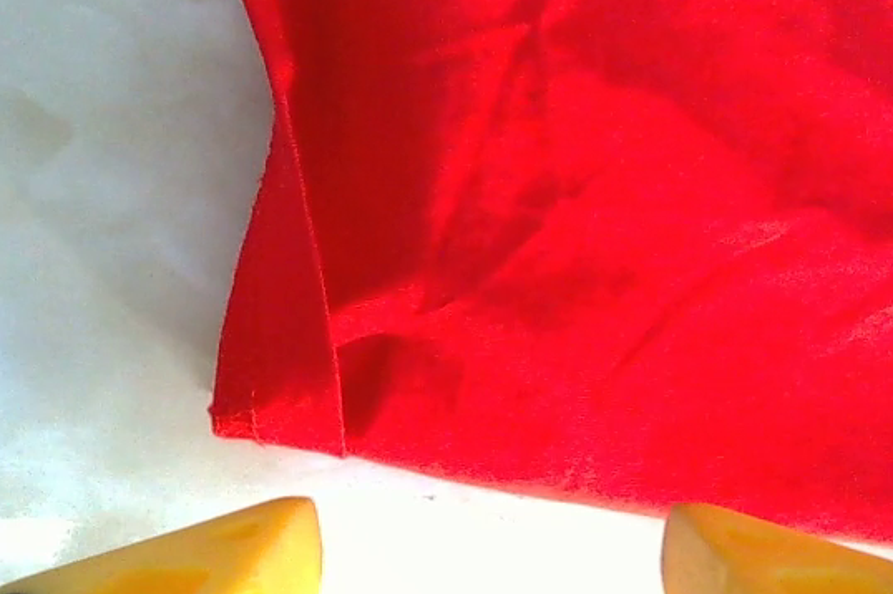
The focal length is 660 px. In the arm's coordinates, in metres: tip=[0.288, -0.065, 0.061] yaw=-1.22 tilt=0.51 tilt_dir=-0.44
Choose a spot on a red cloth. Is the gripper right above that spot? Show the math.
Red cloth: at (639, 216)
Spot straight below the gripper: (413, 440)
Error right in the image ≈ 0.051 m
Error up in the image ≈ 0.046 m
Image right, in the arm's axes = (cos(yaw), sin(yaw)) = (cos(-1.22), sin(-1.22)) = (0.344, -0.939)
Image up, in the arm's axes = (-sin(yaw), cos(yaw)) = (0.939, 0.344)
Move = error right × image right + error up × image up = 0.051 × (0.344, -0.939) + 0.046 × (0.939, 0.344) = (0.061, -0.032) m
Target = tip + move = (0.288, -0.065) + (0.061, -0.032) = (0.349, -0.097) m
Length of the move = √(0.061² + (-0.032)²) = 0.069 m
Lined up (within 0.02 m)? 0.069 ≥ 0.02, so no
